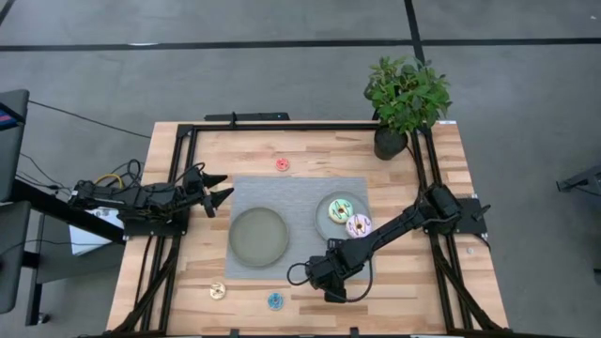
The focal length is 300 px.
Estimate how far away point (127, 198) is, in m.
0.84
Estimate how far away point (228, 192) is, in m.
0.90
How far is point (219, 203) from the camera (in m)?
0.89
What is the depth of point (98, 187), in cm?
86.1
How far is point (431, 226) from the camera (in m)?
0.68
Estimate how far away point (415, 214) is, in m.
0.66
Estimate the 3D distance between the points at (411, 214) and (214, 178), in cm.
58.7
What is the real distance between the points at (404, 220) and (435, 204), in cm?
8.4
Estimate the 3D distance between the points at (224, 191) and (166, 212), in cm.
17.1
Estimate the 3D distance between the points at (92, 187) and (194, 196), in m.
0.30
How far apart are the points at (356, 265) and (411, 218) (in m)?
0.17
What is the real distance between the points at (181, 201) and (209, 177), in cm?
11.3
